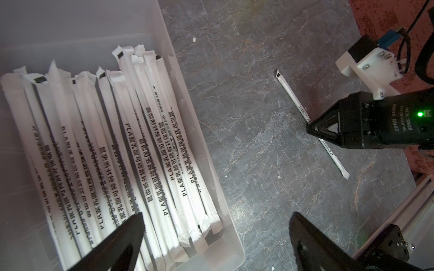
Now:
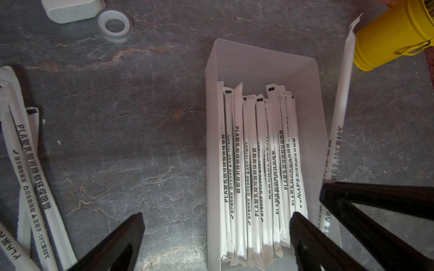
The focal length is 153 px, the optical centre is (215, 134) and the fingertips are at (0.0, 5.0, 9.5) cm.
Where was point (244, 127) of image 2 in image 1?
[83, 121]
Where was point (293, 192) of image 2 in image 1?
[182, 180]
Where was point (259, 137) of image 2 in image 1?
[114, 127]
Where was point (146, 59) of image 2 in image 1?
out of view
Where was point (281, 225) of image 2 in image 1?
[176, 226]
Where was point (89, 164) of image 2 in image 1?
out of view
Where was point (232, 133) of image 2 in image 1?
[61, 138]
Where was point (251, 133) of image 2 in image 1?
[96, 126]
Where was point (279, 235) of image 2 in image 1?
[177, 237]
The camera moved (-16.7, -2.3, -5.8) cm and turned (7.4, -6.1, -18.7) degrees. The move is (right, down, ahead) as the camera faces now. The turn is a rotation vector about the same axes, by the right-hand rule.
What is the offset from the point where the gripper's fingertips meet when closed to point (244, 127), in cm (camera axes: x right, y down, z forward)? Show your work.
Same point in image 1: (83, 121)
Lens distortion: small
Corrected for the turn = (83, 121) rotated by (-7.4, 6.1, 18.7) degrees = (118, 105)
Disparity in x = 118 - 244 = -126 px
Pixels from centre = 118 - 215 = -97 px
Depth = (focal length * move right - pixels from centre * move ahead) / disparity = (153 * (-16.7) - (-97) * (-5.8)) / (-126) = (-2555.1 - 562.6) / (-126) = -3117.7 / (-126) = 24.7 cm
Right of the camera = (x - centre x) * depth / focal length = (244 - 215) * 24.7 / 153 = 4.7 cm
Down from the camera = (y - centre y) * depth / focal length = (127 - 134) * 24.7 / 153 = -1.1 cm
From the fingertips = (right, down, depth) - fingertips = (4.7, -1.1, 24.7) - (0.0, 5.0, 9.5) = (4.7, -6.1, 15.2) cm
Would closing now pinch that exact spot? no
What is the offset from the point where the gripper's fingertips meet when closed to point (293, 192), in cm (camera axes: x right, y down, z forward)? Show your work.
Same point in image 1: (182, 180)
Lens distortion: small
Corrected for the turn = (182, 180) rotated by (-7.4, 6.1, 18.7) degrees = (181, 190)
Disparity in x = 181 - 293 = -112 px
Pixels from centre = 181 - 215 = -34 px
Depth = (focal length * move right - pixels from centre * move ahead) / disparity = (153 * (-16.7) - (-34) * (-5.8)) / (-112) = (-2555.1 - 197.2) / (-112) = -2752.3 / (-112) = 24.6 cm
Right of the camera: about 12.6 cm
Down from the camera: about 8.8 cm
From the fingertips = (right, down, depth) - fingertips = (12.6, 8.8, 24.6) - (0.0, 5.0, 9.5) = (12.6, 3.8, 15.1) cm
Would closing now pinch that exact spot? no
